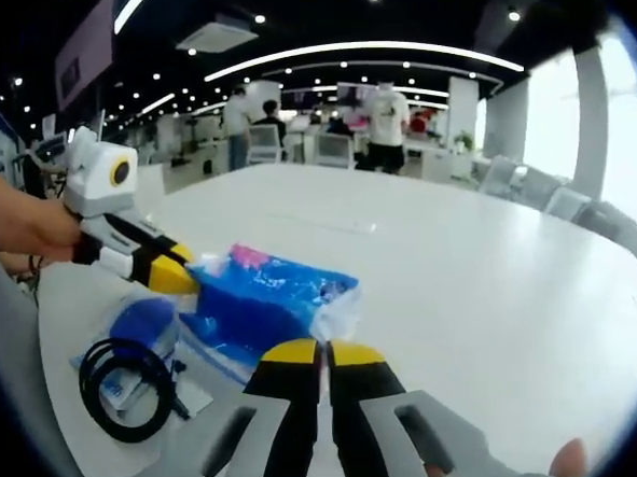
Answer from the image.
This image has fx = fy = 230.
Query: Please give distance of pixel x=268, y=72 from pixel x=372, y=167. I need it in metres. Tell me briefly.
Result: From pixel x=268, y=72 to pixel x=372, y=167 it is 4.05 m.
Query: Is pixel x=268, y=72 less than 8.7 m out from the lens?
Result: yes
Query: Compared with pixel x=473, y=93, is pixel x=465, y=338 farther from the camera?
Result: no
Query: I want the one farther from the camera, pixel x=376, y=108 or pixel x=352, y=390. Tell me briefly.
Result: Of pixel x=376, y=108 and pixel x=352, y=390, the one sitting further away is pixel x=376, y=108.
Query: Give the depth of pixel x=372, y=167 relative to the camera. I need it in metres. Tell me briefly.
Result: The depth of pixel x=372, y=167 is 2.50 m.
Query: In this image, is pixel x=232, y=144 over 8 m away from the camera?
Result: no
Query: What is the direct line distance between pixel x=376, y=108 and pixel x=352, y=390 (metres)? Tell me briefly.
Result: Straight-line distance, pixel x=376, y=108 to pixel x=352, y=390: 2.74 m.
